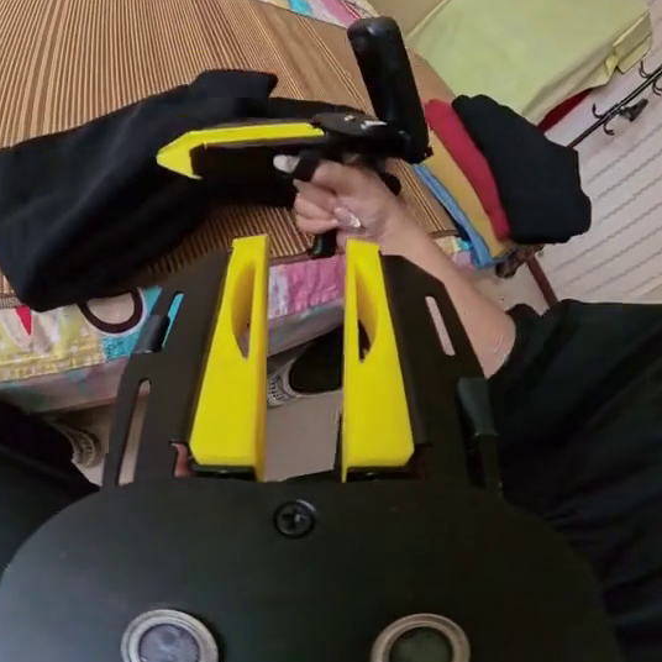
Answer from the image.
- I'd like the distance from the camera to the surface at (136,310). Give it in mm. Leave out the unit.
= 278
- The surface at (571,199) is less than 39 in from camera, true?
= Yes
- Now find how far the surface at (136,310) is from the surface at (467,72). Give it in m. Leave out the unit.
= 2.243
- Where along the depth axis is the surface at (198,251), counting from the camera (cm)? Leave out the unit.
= 31.8
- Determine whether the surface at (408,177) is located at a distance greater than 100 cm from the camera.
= No
